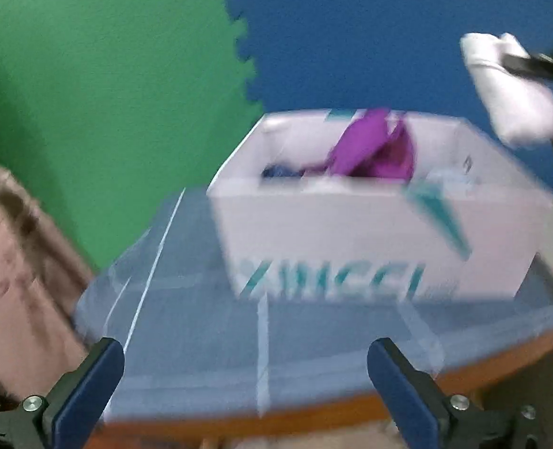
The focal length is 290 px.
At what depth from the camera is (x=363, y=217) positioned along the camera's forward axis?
0.201m

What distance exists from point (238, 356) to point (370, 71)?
0.452 metres

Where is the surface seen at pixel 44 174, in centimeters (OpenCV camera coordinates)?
(-50.5, -12.7, 49.2)

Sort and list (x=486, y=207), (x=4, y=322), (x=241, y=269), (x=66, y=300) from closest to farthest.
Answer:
1. (x=486, y=207)
2. (x=241, y=269)
3. (x=4, y=322)
4. (x=66, y=300)

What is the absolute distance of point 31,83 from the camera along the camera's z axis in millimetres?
372

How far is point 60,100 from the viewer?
0.411 metres

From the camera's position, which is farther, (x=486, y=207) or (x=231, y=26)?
(x=231, y=26)

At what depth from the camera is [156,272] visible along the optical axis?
31.2 cm

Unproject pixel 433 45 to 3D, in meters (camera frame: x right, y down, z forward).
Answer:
(0.274, -0.311, 0.380)

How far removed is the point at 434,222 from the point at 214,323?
0.650 feet

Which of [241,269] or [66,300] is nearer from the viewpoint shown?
[241,269]

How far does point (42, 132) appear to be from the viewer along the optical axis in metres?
0.442

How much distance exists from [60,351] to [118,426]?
0.425m

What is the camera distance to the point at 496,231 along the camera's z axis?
0.608 feet

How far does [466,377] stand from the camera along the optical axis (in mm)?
173

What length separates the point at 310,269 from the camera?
23.9 centimetres

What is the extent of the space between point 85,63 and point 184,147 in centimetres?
25.4

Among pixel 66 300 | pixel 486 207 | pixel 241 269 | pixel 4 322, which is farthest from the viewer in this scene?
pixel 66 300

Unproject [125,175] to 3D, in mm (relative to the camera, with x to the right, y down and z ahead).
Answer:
(-287, -100, 507)

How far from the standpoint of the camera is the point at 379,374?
9.1 centimetres

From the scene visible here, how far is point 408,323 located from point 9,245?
2.104ft

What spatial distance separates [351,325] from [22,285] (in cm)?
58.7

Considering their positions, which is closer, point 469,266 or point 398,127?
point 469,266
